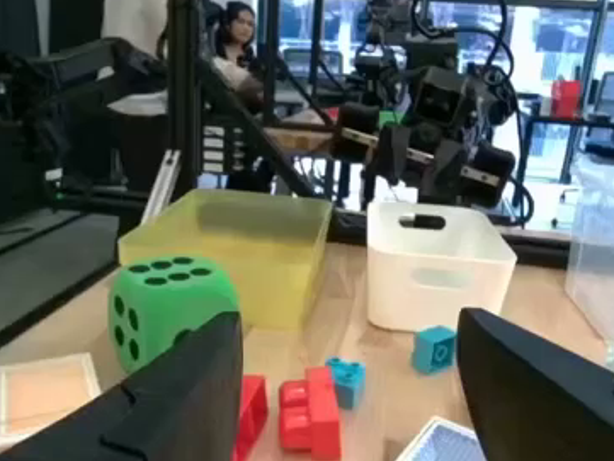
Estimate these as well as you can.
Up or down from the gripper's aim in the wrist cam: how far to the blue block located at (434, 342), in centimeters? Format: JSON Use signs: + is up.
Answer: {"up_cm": -17.6}
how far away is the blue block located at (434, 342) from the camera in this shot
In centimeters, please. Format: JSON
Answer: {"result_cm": 45.2}
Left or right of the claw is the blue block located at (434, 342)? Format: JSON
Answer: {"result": "right"}
